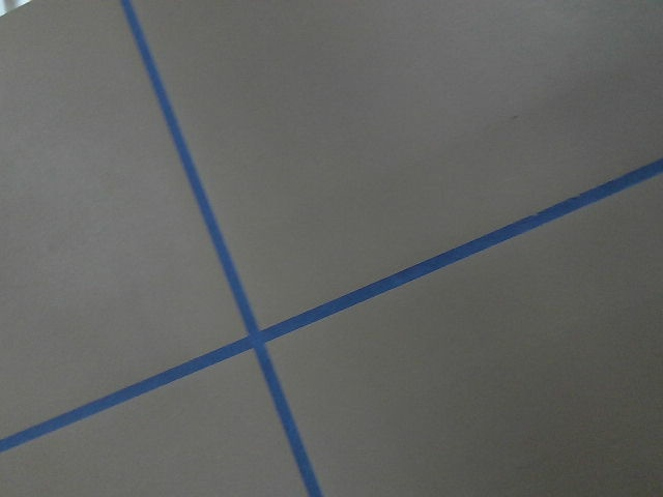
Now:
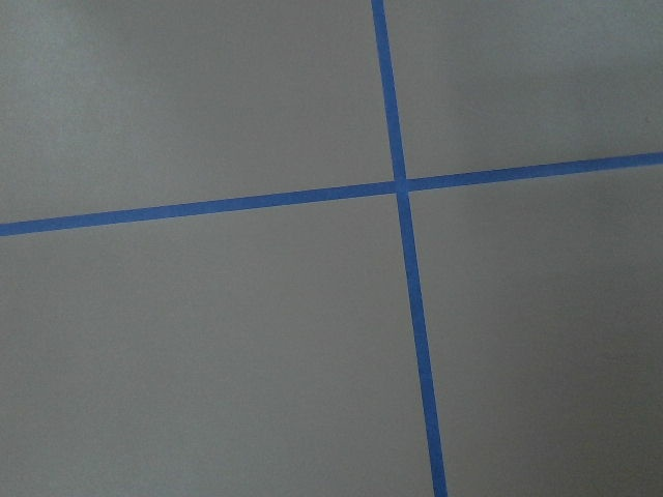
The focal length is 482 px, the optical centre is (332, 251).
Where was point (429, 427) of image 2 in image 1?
out of view
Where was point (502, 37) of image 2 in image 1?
[317, 162]
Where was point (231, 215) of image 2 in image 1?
[108, 414]
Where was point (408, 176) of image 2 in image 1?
[260, 327]
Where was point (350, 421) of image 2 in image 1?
out of view
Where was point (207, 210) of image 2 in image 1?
[86, 415]
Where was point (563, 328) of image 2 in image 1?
[459, 445]
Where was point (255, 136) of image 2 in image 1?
[113, 329]
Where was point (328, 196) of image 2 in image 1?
[192, 369]
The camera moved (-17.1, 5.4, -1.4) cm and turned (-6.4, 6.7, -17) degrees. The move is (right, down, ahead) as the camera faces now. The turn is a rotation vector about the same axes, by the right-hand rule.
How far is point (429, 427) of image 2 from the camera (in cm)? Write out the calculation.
Match in image 1: out of view, so can't triangulate
Estimated depth ~ 37.5 cm
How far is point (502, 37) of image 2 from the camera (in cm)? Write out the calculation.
Match in image 1: (317, 162)
Lens distortion: small
Without the rotation = (317, 162) rotated by (6.4, -6.7, 17) degrees = (296, 96)
Shift in x = 296 - 502 = -206 px
Pixels from centre = 296 - 332 = -36 px
Depth = (focal length * move right - pixels from centre * move ahead) / shift = (482 * (-17.1) - (-36) * (-1.4)) / (-206) = (-8242.2 - 50.4) / (-206) = -8292.6 / (-206) = 40.3 cm
